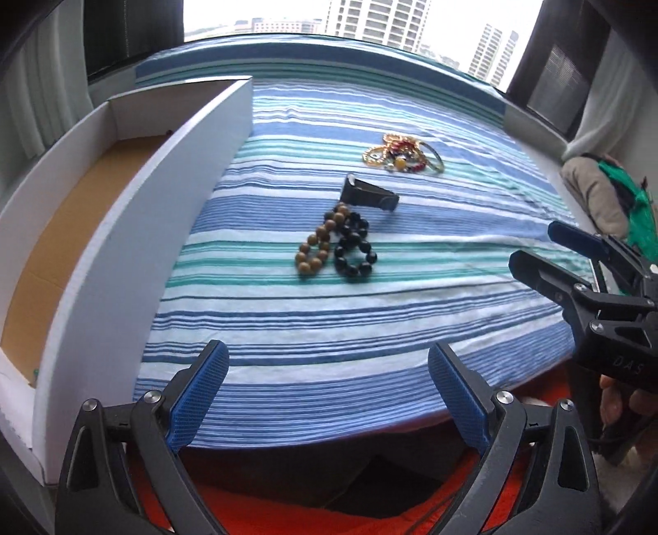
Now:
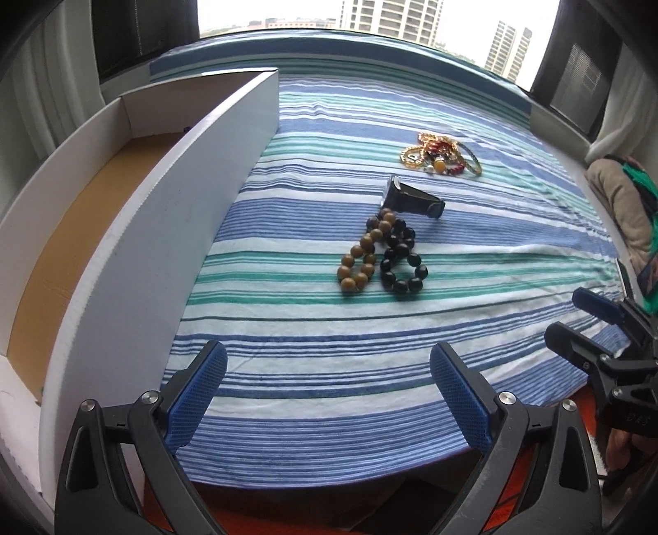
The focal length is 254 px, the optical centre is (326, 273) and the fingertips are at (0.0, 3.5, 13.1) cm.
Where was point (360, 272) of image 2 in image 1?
[315, 257]
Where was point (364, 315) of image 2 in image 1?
[318, 294]
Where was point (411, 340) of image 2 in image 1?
[360, 317]
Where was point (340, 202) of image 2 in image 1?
[303, 198]
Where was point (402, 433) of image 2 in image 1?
[353, 400]
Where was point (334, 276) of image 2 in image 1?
[293, 261]
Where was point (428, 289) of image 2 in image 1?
[378, 273]
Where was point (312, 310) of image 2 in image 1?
[273, 290]
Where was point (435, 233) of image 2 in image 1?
[389, 224]
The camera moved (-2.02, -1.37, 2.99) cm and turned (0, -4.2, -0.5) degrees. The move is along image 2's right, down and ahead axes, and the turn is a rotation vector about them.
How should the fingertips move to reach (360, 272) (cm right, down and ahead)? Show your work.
Same point in image 1: (315, 257)
Lens distortion: small
Without the rotation = (315, 257) rotated by (0, 4.2, 0.5) degrees = (334, 257)
Parallax in x = 334 - 360 = -26 px
Pixels from centre = 334 - 326 = 8 px
Depth = (focal length * move right - pixels from centre * move ahead) / parallax = (254 * (-2.02) - 8 * 2.99) / (-26) = (-513.08 - 23.92) / (-26) = -537 / (-26) = 20.7 cm
Right of the camera = (x - centre x) * depth / focal length = (360 - 326) * 20.7 / 254 = 2.8 cm
Down from the camera = (y - centre y) * depth / focal length = (272 - 273) * 20.7 / 254 = -0.1 cm
Offset = (right, down, depth) - fingertips = (2.8, -0.1, 20.7) - (0.0, 3.5, 13.1) = (2.8, -3.6, 7.6) cm
Between the fingers? no
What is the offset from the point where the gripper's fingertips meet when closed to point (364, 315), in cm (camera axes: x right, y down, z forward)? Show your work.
Same point in image 1: (318, 294)
Lens distortion: small
Without the rotation = (318, 294) rotated by (0, 4.2, 0.5) degrees = (336, 294)
Parallax in x = 336 - 364 = -28 px
Pixels from centre = 336 - 326 = 10 px
Depth = (focal length * move right - pixels from centre * move ahead) / parallax = (254 * (-2.02) - 10 * 2.99) / (-28) = (-513.08 - 29.9) / (-28) = -542.98 / (-28) = 19.4 cm
Right of the camera = (x - centre x) * depth / focal length = (364 - 326) * 19.4 / 254 = 2.9 cm
Down from the camera = (y - centre y) * depth / focal length = (315 - 273) * 19.4 / 254 = 3.2 cm
Offset = (right, down, depth) - fingertips = (2.9, 3.2, 19.4) - (0.0, 3.5, 13.1) = (2.9, -0.3, 6.3) cm
Between the fingers? no
